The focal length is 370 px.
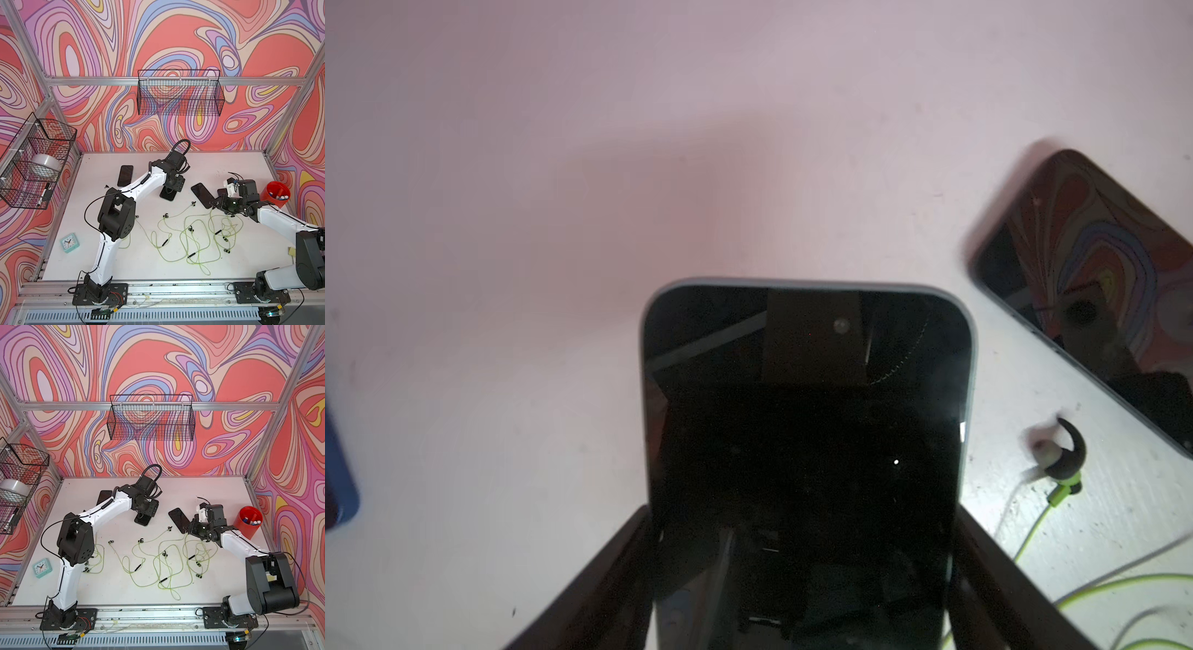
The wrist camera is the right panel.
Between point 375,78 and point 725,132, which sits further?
point 375,78

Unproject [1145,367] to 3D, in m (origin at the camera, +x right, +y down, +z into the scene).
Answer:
(0.179, 0.019, 0.153)

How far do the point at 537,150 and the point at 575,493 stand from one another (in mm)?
161

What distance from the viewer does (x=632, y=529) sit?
8.7 cm

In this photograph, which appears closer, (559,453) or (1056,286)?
(1056,286)

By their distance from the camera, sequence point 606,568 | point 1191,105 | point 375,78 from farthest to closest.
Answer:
point 375,78 → point 1191,105 → point 606,568

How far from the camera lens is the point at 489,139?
0.196 meters

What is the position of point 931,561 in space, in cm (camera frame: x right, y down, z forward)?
(4.0, 5.1, 8.2)

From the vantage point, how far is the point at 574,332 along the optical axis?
0.193 metres

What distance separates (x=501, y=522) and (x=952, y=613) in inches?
8.36

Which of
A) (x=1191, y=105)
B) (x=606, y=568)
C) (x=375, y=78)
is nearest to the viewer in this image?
(x=606, y=568)

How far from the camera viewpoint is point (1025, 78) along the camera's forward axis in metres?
0.161

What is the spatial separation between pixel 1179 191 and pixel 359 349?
409mm

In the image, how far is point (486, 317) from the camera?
0.651ft

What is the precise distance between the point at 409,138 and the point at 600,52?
105 millimetres

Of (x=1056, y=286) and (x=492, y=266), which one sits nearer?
(x=1056, y=286)

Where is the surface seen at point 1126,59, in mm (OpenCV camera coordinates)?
(174, -117, 155)

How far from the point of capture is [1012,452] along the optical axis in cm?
16.7

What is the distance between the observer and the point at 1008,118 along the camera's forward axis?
163mm

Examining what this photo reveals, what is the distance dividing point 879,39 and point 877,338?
6.44 inches

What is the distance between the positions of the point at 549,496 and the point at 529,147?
0.539ft

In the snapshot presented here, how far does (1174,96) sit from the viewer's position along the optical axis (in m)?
0.153

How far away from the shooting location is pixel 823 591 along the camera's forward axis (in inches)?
3.44
